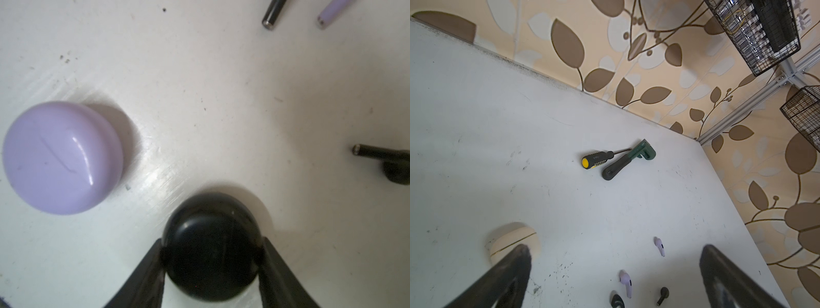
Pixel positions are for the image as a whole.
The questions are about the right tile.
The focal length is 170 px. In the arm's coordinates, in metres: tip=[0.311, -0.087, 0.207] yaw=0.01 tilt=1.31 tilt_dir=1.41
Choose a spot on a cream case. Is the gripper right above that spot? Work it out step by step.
Cream case: pixel (513, 237)
Going straight down, the gripper lands at: (524, 305)
Gap right in the image ≈ -0.040 m
Gap up in the image ≈ 0.058 m
Image right, in the arm's axes = (cos(yaw), sin(yaw)) = (cos(0.01), sin(0.01)) = (1.000, 0.010)
Image up, in the arm's axes = (-sin(yaw), cos(yaw)) = (-0.010, 1.000)
Move = gap right × image right + gap up × image up = -0.040 × (1.000, 0.010) + 0.058 × (-0.010, 1.000) = (-0.041, 0.058) m
Goal = tip + move = (0.311, -0.087) + (-0.041, 0.058) = (0.270, -0.029) m
Length of the move = √((-0.041)² + 0.058²) = 0.071 m
Lined up (within 0.02 m)? 0.071 ≥ 0.02, so no
